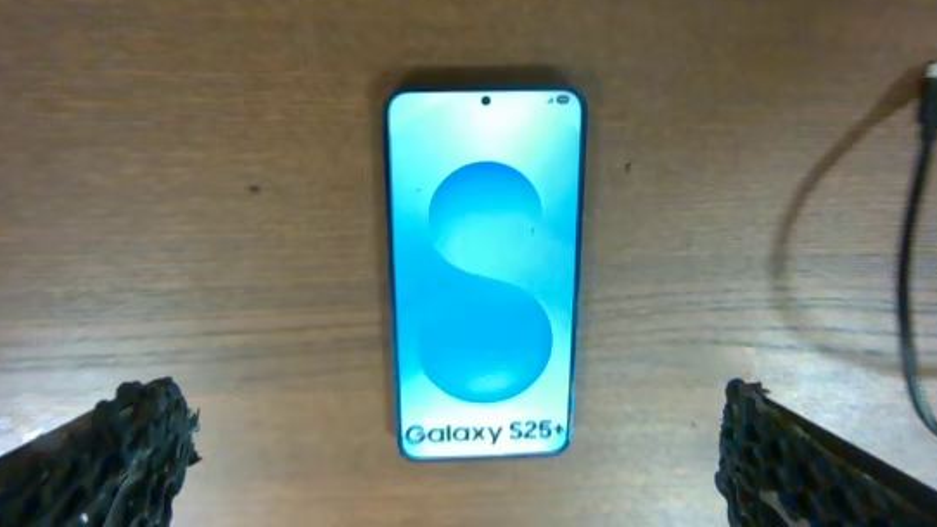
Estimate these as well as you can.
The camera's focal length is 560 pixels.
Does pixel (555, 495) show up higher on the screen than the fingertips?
No.

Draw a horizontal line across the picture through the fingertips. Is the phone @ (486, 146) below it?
No.

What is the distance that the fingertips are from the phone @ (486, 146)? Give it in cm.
Something like 13.0 centimeters.

